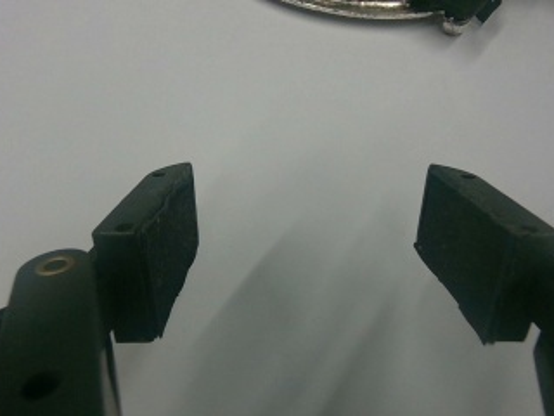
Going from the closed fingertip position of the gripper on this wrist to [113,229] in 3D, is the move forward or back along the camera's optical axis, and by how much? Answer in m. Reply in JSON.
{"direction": "back", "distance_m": 0.036}

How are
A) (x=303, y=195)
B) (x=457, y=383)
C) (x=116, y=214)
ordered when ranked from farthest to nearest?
(x=303, y=195), (x=457, y=383), (x=116, y=214)

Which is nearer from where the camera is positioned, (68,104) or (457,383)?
(457,383)

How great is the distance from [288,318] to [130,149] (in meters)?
0.093

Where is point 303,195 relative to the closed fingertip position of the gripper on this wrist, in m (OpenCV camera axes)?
(0.002, 0.000, 0.028)

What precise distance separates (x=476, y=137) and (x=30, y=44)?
218 millimetres

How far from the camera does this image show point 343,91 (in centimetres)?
16.2

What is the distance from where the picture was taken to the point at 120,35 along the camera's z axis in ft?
0.632

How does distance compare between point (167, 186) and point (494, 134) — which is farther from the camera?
point (494, 134)

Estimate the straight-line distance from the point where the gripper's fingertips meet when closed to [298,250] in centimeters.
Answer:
2.5

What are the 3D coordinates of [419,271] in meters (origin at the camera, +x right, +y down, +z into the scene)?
(0.045, 0.020, 0.118)

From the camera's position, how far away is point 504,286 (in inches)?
2.86

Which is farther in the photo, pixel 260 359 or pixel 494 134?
pixel 494 134

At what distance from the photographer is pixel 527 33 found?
17.2 centimetres

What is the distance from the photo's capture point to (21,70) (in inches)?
7.24

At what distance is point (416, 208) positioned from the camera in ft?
0.424

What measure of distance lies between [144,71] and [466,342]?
17.0cm

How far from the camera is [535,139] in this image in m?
0.140

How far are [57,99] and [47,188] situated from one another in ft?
0.165

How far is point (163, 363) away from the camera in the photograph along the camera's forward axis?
10.9cm

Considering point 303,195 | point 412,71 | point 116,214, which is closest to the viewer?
point 116,214

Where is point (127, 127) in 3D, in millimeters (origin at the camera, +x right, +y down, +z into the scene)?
(-63, -34, 159)

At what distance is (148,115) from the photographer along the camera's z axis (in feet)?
0.531

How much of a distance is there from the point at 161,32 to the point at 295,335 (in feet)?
0.538

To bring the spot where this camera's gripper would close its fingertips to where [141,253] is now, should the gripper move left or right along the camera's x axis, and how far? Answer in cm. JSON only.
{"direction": "left", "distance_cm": 3.3}

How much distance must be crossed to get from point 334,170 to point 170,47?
0.354 feet

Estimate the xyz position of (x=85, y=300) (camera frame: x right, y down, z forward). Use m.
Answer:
(-0.031, 0.015, 0.062)
